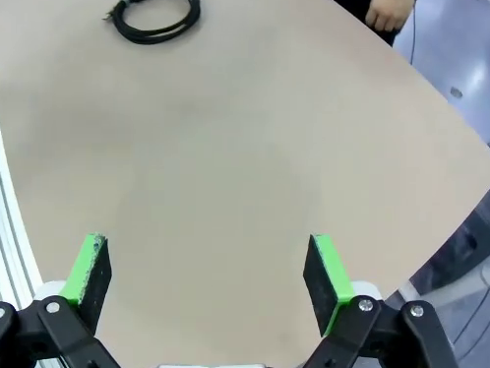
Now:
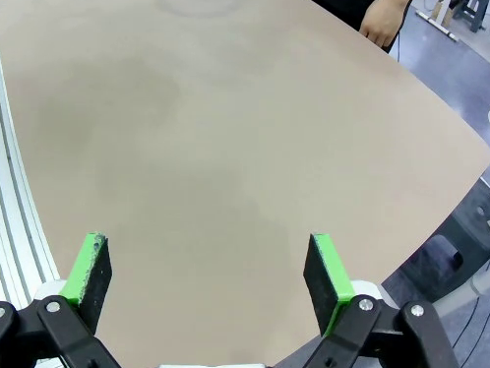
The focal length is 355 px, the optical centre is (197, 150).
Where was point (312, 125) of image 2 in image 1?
[302, 145]
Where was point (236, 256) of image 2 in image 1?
[213, 295]
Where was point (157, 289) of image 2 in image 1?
[140, 327]
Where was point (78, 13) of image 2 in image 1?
[65, 20]
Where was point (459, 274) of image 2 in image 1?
[474, 254]
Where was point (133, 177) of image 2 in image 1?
[118, 214]
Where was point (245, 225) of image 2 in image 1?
[224, 264]
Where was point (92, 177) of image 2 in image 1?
[81, 215]
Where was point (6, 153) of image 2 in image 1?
[7, 164]
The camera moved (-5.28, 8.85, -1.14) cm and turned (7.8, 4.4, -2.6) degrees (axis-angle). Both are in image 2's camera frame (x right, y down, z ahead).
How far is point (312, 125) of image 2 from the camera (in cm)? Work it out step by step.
Match in image 1: (302, 145)
Lens distortion: small
Corrected for the turn = (302, 145) rotated by (-7.8, -4.4, 2.6) degrees = (273, 197)
Disparity in y = 197 - 125 = 72 px
Pixels from centre = 197 - 150 = 47 px
Depth = (focal length * move down - pixels from centre * move ahead) / disparity = (355 * 8.85 - 47 * (-1.14)) / 72 = (3141.75 - (-53.58)) / 72 = 3195.33 / 72 = 44.4 cm
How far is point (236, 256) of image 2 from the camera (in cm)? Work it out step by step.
Match in image 1: (213, 295)
Lens distortion: too large to triangulate
Estimated depth ≈ 32.1 cm
